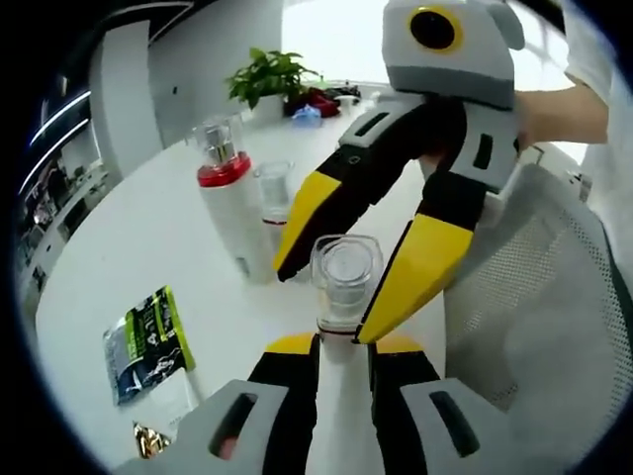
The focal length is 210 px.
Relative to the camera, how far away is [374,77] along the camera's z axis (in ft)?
5.18

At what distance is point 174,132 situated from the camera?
79.61 inches

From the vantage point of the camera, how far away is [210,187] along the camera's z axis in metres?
0.13

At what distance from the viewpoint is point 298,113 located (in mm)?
654

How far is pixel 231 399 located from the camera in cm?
4.7

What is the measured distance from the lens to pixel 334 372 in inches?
5.93

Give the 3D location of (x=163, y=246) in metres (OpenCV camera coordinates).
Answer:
(-0.273, 0.005, 0.248)

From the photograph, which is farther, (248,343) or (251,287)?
(251,287)

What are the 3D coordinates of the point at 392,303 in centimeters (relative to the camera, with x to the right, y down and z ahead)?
(1.8, 1.9, 6.3)

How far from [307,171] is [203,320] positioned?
12.67 inches

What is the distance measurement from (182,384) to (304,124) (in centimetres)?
78.6

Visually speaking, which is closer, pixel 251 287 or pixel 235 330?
pixel 235 330

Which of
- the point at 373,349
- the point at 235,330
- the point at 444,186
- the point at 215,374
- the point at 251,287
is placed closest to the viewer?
the point at 444,186

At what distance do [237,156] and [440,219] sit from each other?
140mm

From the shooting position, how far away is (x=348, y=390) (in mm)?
139

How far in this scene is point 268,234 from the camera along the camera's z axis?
165mm

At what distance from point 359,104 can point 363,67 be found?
92.6 centimetres
